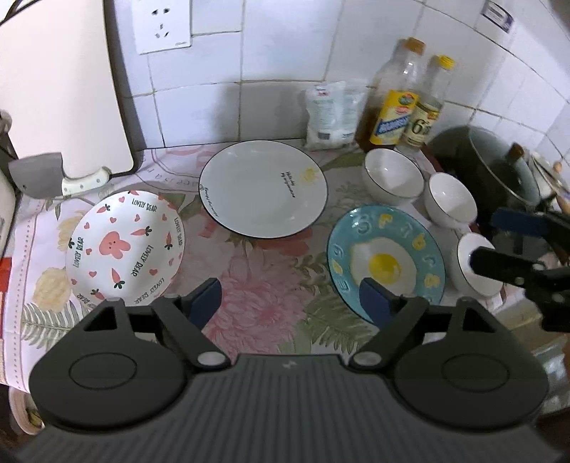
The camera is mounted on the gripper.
In the real world, how wide is the white black-rimmed plate at (262, 189) (meters)? Leave out the unit.

0.197

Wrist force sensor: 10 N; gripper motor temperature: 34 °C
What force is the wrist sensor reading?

The wrist force sensor reads 10 N.

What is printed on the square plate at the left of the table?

The plate at the left is round, not square, and it has a pink and red print on it.

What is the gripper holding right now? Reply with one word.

Nothing

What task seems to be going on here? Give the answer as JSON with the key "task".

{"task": "arranging or picking up plates on a table"}

